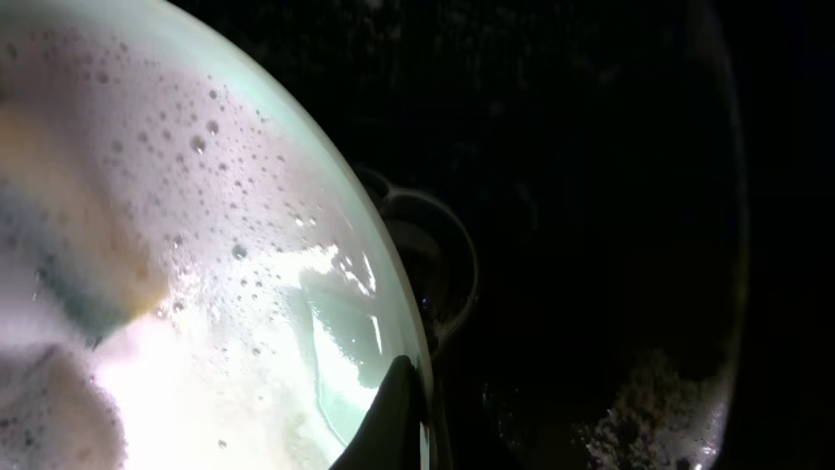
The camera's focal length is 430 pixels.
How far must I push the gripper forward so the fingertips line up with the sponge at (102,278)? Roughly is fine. 22 mm
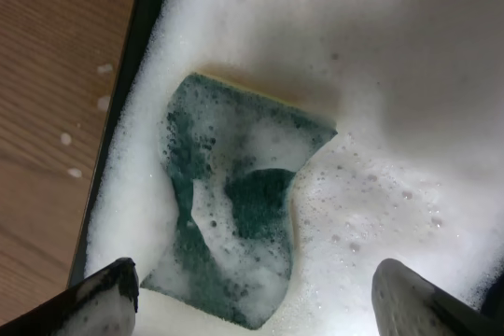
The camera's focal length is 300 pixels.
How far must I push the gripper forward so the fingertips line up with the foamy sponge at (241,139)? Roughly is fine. 51 mm
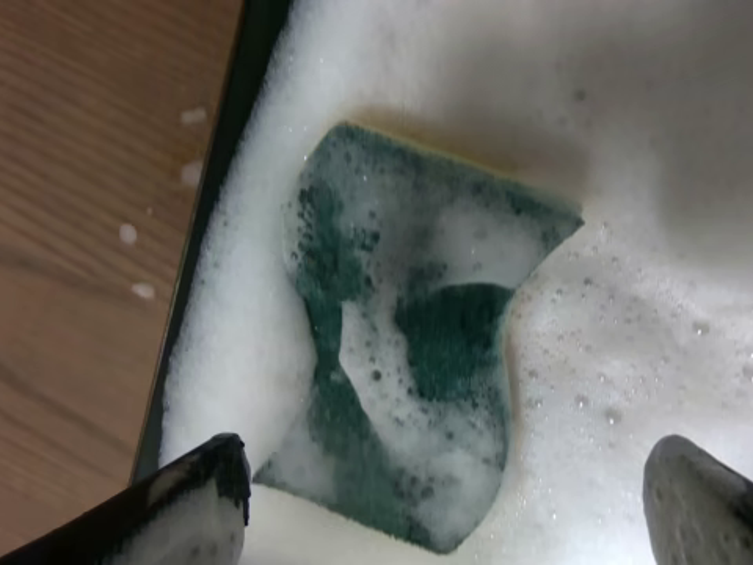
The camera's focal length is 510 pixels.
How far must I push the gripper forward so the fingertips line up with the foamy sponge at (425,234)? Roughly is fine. 56 mm
